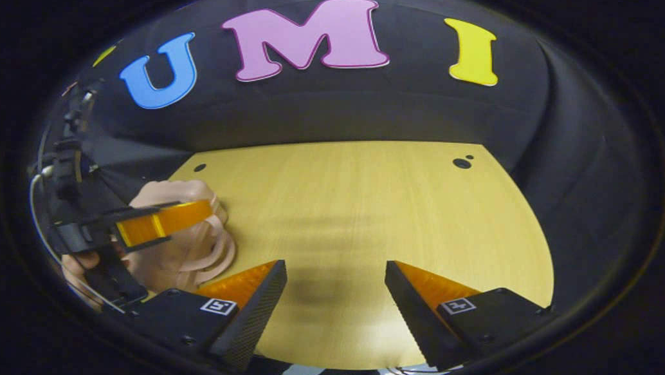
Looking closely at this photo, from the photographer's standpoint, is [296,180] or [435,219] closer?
[435,219]

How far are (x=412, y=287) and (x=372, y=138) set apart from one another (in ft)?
1.766

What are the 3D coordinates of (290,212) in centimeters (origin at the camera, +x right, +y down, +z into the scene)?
(-8.8, 6.0, 40.0)

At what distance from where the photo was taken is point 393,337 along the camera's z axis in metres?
0.181

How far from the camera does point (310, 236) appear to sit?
352 mm

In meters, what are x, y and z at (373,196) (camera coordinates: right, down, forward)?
(0.086, 0.020, 0.407)

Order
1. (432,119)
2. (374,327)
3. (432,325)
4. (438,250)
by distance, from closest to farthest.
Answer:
(432,325) < (374,327) < (438,250) < (432,119)

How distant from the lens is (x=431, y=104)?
0.430 meters

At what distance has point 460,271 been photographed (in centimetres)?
24.4

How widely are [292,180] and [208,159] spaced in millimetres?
427

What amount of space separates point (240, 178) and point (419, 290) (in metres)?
0.536

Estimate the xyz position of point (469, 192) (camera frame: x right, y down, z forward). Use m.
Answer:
(0.330, 0.005, 0.380)

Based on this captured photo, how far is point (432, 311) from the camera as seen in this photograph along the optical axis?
64mm

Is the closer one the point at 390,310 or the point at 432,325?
the point at 432,325

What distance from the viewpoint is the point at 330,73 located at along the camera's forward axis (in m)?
0.388

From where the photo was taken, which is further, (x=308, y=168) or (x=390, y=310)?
(x=308, y=168)

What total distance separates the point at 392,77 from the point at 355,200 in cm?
35.6

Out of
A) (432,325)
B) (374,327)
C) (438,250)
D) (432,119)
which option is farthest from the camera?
(432,119)

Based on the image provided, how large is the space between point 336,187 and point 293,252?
0.627ft

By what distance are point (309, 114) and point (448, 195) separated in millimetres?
427

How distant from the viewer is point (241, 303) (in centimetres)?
7.5

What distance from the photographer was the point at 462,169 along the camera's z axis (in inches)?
17.44

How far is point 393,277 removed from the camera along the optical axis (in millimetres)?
123
